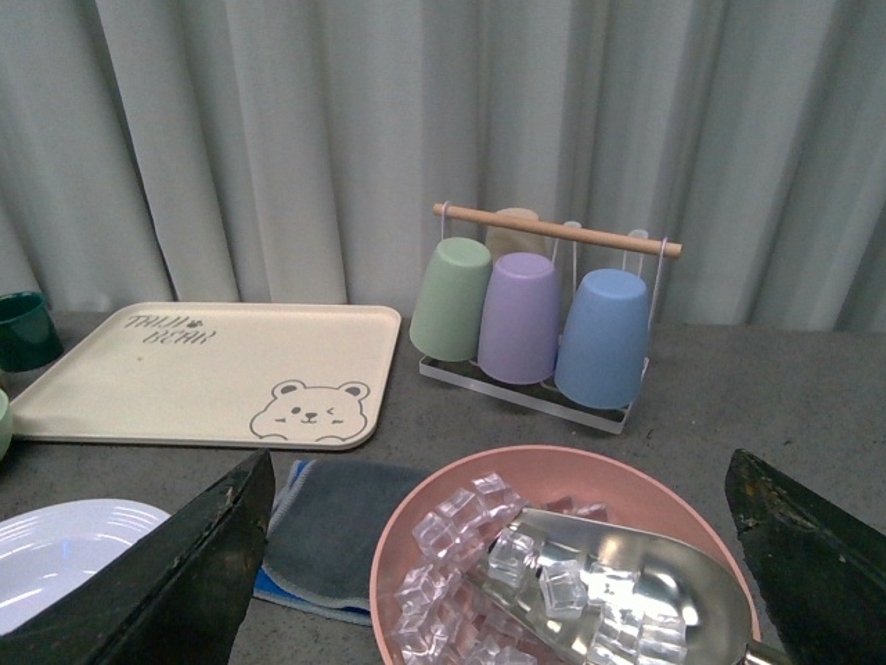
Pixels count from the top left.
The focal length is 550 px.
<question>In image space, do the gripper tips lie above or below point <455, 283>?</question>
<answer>Below.</answer>
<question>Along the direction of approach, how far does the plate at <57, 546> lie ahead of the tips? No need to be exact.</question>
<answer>196 mm.</answer>
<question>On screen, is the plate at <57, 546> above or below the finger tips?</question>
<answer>Below.</answer>
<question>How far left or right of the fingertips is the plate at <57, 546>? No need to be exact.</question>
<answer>Left: 295 mm.</answer>
